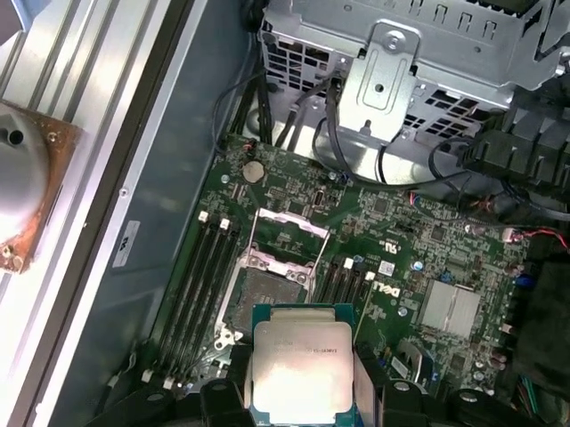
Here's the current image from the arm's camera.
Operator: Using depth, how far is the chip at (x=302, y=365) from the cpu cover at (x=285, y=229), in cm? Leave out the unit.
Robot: 18.6
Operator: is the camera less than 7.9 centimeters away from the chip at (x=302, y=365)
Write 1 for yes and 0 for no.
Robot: 0
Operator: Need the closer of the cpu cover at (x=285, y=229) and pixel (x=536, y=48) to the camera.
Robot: pixel (x=536, y=48)
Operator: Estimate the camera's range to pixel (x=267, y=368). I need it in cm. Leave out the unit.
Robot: 15.1
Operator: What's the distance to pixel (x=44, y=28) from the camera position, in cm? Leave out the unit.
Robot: 37.3
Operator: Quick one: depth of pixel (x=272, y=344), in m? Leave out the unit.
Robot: 0.152
